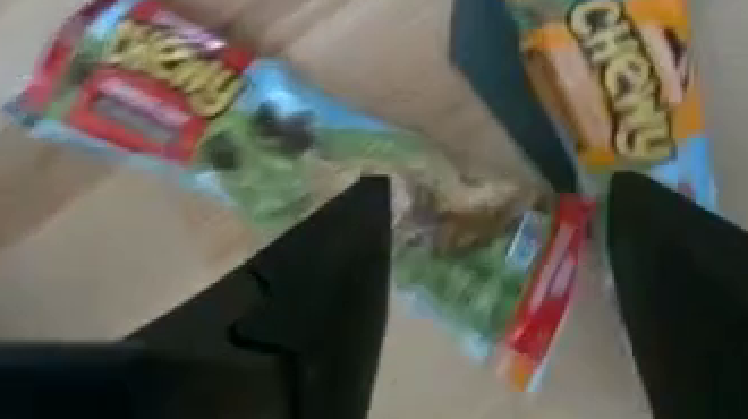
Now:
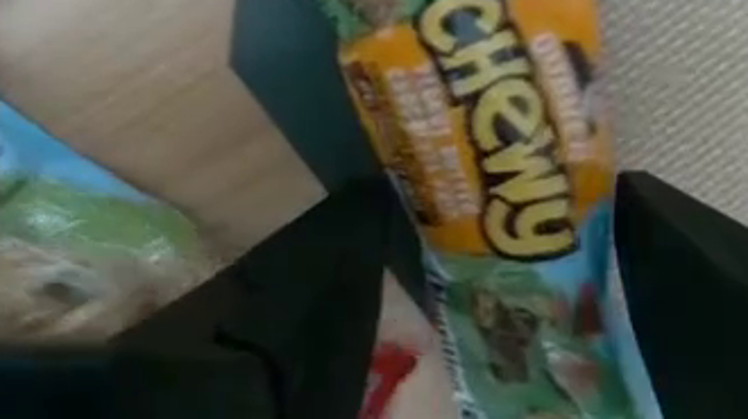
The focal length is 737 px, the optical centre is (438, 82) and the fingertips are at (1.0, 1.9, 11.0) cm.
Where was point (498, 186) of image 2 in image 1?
[622, 119]
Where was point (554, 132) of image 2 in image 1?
[657, 84]
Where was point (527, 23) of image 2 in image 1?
[637, 17]
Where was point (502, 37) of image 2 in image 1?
[621, 26]
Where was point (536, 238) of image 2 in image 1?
[646, 151]
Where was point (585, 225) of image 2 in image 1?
[680, 145]
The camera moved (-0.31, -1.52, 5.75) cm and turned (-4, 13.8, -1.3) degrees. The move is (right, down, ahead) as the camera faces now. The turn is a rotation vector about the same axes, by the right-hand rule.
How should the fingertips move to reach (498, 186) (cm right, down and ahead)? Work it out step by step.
Match in image 1: (622, 119)
Lens distortion: small
Corrected for the turn = (622, 119) rotated by (4, -13.8, 1.3) degrees = (440, 69)
Disparity in y = 69 - 186 = -117 px
Pixels from centre = 69 - 82 = -13 px
Depth = (focal length * move down - pixels from centre * move ahead) / disparity = (737 * (-1.52) - (-13) * 5.75) / (-117) = (-1120.24 - (-74.75)) / (-117) = -1045.49 / (-117) = 8.9 cm
Right of the camera = (x - centre x) * depth / focal length = (498 - 438) * 8.9 / 737 = 0.7 cm
Down from the camera = (y - centre y) * depth / focal length = (186 - 82) * 8.9 / 737 = 1.3 cm
From the fingertips = (right, down, depth) - fingertips = (0.7, 1.3, 8.9) - (1.0, 1.9, 11.0) = (-0.3, -0.6, -2.1) cm
Between the fingers? maybe
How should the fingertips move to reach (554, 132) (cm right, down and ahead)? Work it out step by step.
Match in image 1: (657, 84)
Lens distortion: small
Corrected for the turn = (657, 84) rotated by (4, -13.8, 1.3) degrees = (474, 36)
Disparity in y = 36 - 132 = -96 px
Pixels from centre = 36 - 82 = -46 px
Depth = (focal length * move down - pixels from centre * move ahead) / disparity = (737 * (-1.52) - (-46) * 5.75) / (-96) = (-1120.24 - (-264.5)) / (-96) = -855.74 / (-96) = 8.9 cm
Right of the camera = (x - centre x) * depth / focal length = (554 - 438) * 8.9 / 737 = 1.4 cm
Down from the camera = (y - centre y) * depth / focal length = (132 - 82) * 8.9 / 737 = 0.6 cm
From the fingertips = (right, down, depth) - fingertips = (1.4, 0.6, 8.9) - (1.0, 1.9, 11.0) = (0.4, -1.3, -2.1) cm
Between the fingers? no
